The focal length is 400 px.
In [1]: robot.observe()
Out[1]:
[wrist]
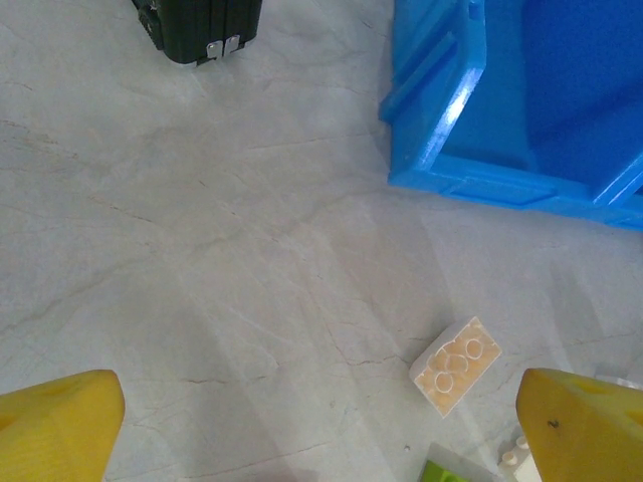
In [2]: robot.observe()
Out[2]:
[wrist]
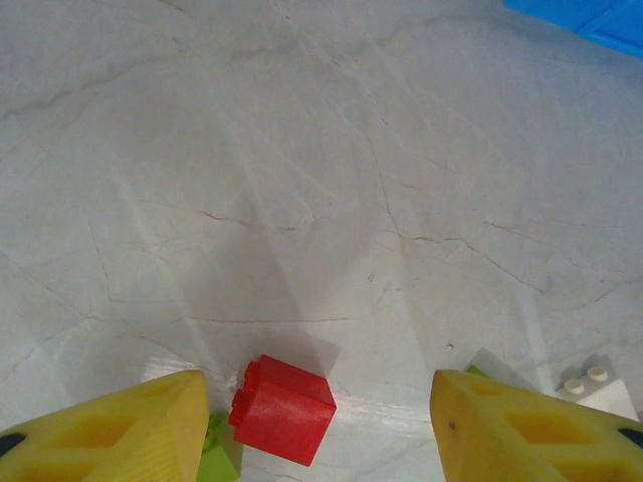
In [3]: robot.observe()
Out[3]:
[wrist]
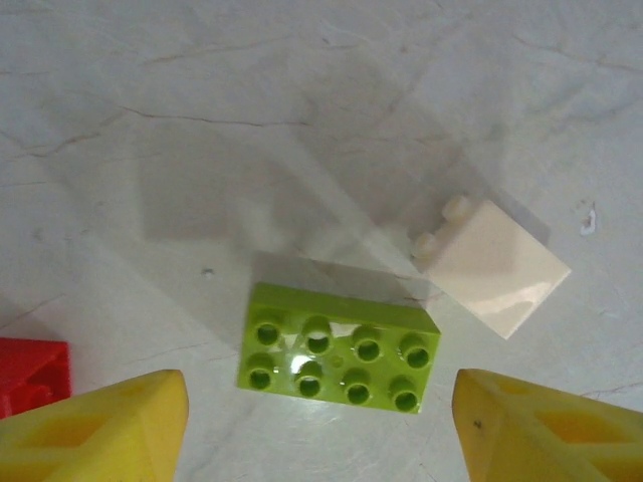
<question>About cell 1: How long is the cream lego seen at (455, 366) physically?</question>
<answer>Probably 0.062 m.</answer>
